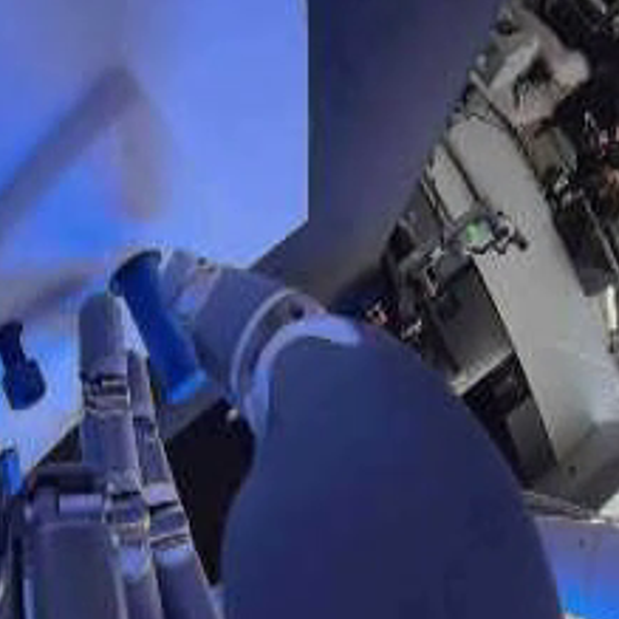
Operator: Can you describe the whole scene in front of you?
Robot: A robotic hand with jointed fingers reaches in from the bottom, with a blue cylindrical object by its fingertips. A bright bluish surface with soft shadows fills the upper left. On the right, beyond a dark area, there is a jumble of equipment around a pale grey beam-like part.
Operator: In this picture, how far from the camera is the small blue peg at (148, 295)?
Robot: Around 12.3 centimetres
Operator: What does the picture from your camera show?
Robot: It shows a close view of a robotic hand with jointed fingers in bluish light, near a pale surface and some cluttered equipment.
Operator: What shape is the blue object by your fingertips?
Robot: It is roughly cylindrical, like a short peg.
